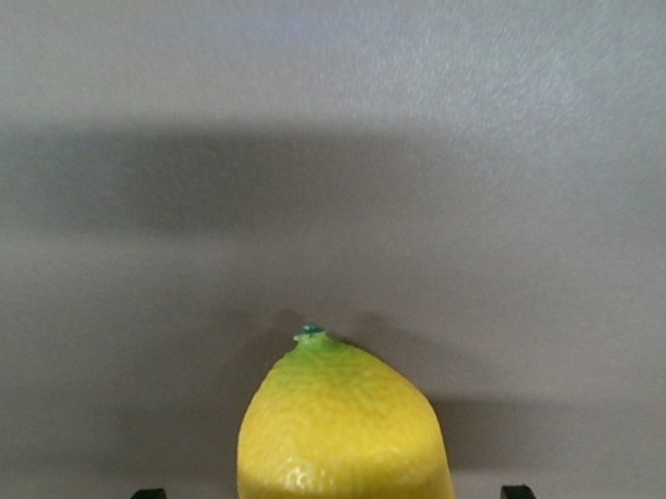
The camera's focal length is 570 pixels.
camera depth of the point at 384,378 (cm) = 15.4
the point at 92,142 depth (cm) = 17.2
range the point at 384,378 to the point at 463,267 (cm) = 4.3
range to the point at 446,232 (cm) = 17.0
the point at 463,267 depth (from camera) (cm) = 17.1
